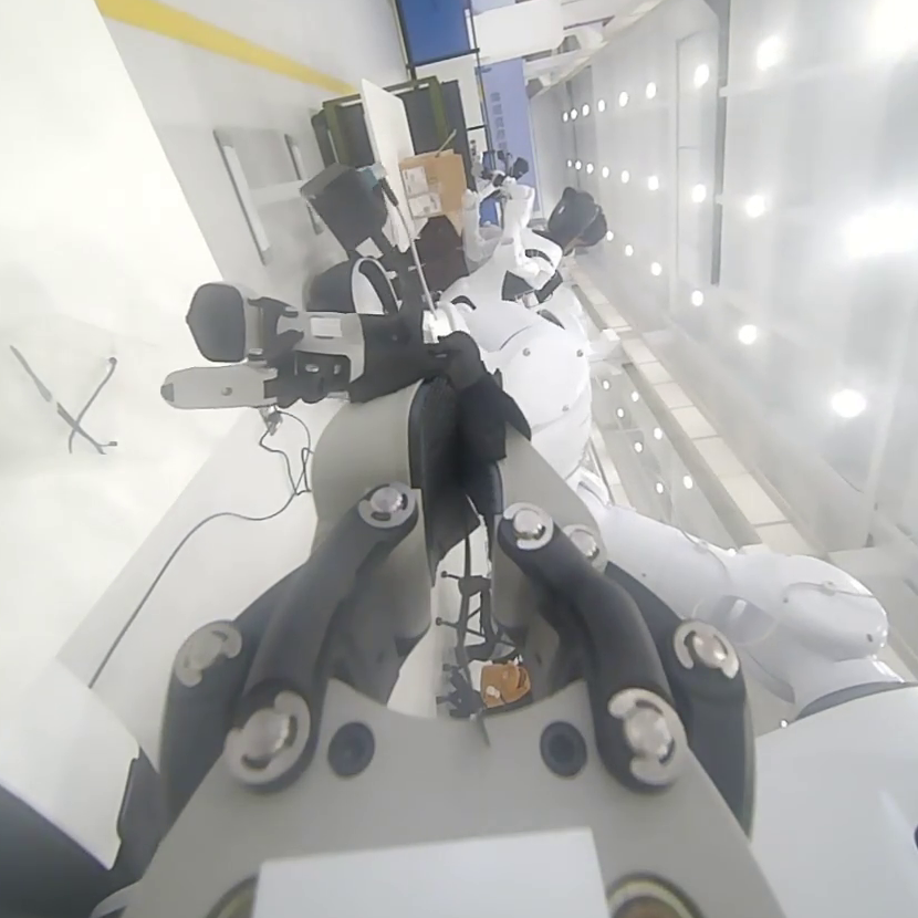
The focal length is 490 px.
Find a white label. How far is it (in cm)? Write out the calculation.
Position in the image: (509, 910)
Edges: (256, 907), (606, 907)
Size in pixels = 606 - 256 = 350 px
Actual size ≈ 3.4 cm
Depth = focal length · actual size / size in pixels = 490 · 3.4 / 350 = 4.8 cm
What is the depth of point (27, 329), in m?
0.335
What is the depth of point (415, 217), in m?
2.162
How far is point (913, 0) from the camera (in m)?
3.600
